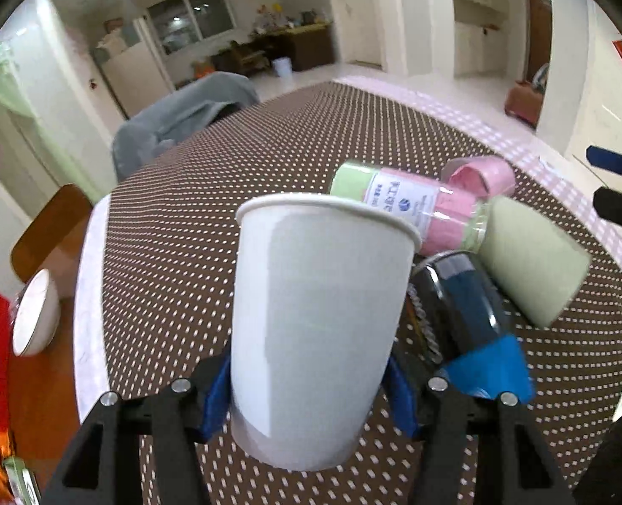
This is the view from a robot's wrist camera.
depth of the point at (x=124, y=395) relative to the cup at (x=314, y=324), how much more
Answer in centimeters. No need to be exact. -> Around 12 cm
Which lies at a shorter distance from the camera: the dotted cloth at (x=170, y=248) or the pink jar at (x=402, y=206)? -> The pink jar
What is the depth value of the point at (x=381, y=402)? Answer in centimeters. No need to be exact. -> Around 16 cm
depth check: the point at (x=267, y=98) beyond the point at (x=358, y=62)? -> No
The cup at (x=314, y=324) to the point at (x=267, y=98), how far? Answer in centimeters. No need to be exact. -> Around 309 cm
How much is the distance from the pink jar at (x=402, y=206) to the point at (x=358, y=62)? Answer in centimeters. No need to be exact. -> Around 408 cm
